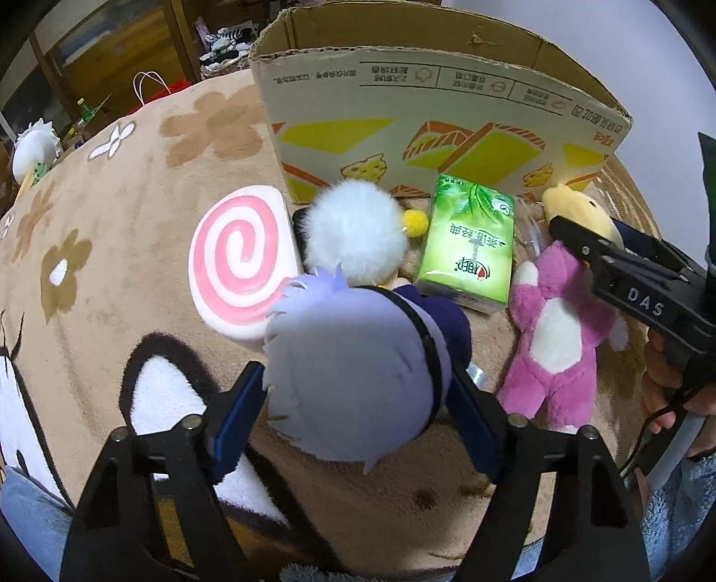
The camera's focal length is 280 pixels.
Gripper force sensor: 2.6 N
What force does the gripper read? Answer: 2.6 N
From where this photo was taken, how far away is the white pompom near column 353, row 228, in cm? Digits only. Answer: 12.7
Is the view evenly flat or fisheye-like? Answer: It looks fisheye-like, with curved edges and dark corners.
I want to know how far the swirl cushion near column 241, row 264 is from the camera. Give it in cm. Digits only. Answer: 10.9
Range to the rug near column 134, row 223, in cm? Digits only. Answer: 17.6
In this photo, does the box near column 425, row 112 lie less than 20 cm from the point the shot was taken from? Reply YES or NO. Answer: YES
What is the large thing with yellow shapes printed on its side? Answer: It is an open cardboard box.
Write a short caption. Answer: A gripper closes around a plush toy among other items on a patterned blanket.
